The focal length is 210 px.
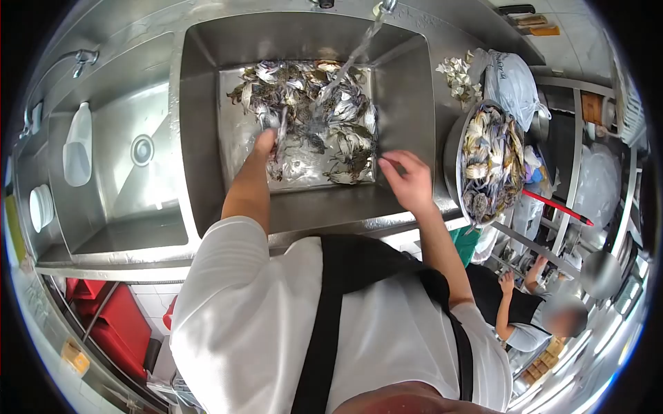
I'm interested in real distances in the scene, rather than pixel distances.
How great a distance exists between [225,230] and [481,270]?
1613 mm

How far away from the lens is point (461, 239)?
51.33 inches

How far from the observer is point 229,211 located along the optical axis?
0.341m

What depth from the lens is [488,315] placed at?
97.3 cm

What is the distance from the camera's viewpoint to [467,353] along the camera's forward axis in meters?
0.161

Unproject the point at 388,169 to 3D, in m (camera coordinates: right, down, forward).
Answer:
(0.105, -0.071, 0.377)

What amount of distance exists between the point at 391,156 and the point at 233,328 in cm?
36.7

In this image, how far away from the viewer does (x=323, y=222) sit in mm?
928

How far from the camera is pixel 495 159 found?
1.193ft

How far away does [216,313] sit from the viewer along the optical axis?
5.39 inches

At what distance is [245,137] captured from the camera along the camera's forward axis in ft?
2.230

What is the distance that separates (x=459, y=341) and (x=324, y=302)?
6.61 inches

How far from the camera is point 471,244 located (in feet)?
4.260

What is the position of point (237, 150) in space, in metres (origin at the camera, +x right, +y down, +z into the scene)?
(-0.336, -0.206, 0.692)

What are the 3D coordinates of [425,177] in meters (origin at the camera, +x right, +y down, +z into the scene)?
(0.169, -0.055, 0.353)
